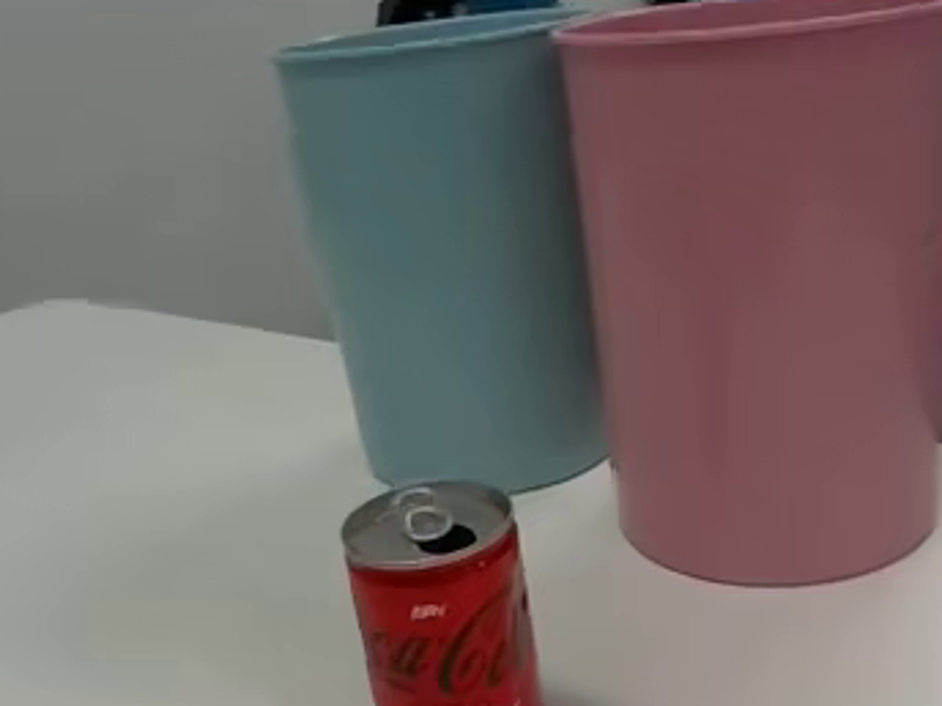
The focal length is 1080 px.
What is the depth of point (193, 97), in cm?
166.9
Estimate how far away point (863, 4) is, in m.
0.46
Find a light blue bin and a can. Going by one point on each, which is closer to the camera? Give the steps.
Light blue bin: at (447, 247), depth ~ 49.8 cm
Can: at (447, 693), depth ~ 32.2 cm
Comparison: 32.2 < 49.8
Answer: can
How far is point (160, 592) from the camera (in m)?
0.51
